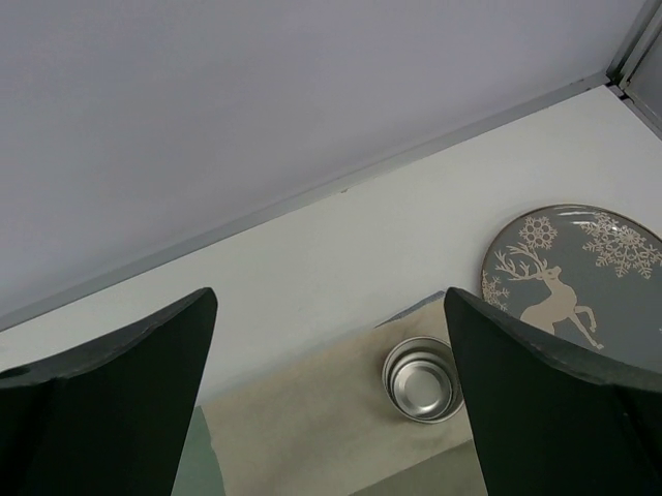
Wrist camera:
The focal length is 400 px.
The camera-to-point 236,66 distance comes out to 39.2 centimetres.
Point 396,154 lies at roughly 58.1 centimetres from the camera.
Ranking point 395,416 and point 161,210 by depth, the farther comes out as point 161,210.
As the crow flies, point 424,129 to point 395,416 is 38.1 centimetres.
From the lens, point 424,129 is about 56.8 centimetres away.
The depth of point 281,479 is 41.7 centimetres.
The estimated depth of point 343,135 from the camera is 52.0 centimetres.
